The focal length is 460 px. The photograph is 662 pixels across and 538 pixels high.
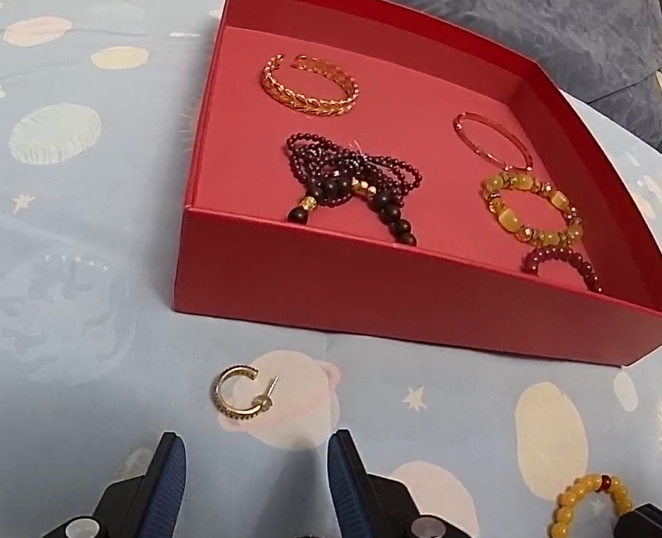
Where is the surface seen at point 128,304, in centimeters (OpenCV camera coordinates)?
(-6.9, 1.1, 14.6)

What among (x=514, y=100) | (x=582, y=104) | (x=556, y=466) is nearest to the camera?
(x=556, y=466)

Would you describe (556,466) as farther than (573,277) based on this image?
No

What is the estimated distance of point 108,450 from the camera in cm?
11.6

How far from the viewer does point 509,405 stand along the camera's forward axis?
17.7cm

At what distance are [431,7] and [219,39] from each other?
77.9 centimetres

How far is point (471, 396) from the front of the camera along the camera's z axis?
17.2cm

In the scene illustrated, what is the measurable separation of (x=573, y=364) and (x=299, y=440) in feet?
0.501

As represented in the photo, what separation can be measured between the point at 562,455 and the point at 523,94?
0.283 m

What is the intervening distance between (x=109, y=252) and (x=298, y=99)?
0.137 meters

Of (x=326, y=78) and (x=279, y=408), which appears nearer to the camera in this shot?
(x=279, y=408)

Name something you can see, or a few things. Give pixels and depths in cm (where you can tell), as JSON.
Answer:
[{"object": "red box", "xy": [402, 297], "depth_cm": 14.8}, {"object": "yellow bead bracelet", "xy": [580, 508]}, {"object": "gold hoop earring", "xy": [242, 390]}]

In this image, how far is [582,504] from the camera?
0.532ft

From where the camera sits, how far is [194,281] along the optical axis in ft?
0.440

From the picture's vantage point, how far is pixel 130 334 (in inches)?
5.51

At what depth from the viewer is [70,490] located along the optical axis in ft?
0.345

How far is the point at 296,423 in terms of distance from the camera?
140 millimetres

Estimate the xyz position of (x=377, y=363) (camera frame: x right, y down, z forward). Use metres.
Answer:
(0.017, 0.034, 0.164)
